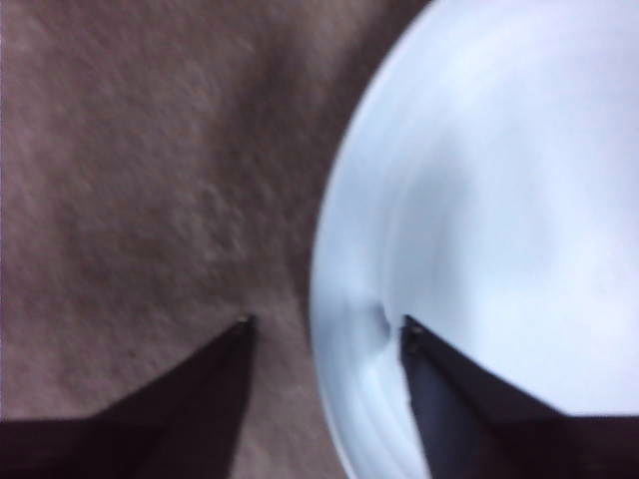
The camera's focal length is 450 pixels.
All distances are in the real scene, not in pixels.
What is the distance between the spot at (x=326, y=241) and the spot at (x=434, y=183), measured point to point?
3.8cm
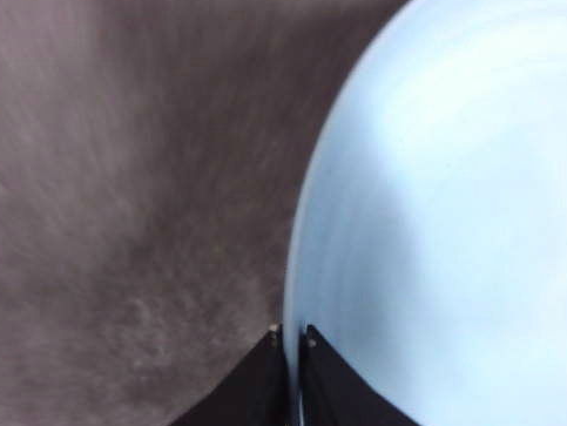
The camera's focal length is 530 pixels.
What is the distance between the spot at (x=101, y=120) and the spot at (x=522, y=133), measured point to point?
13.5cm
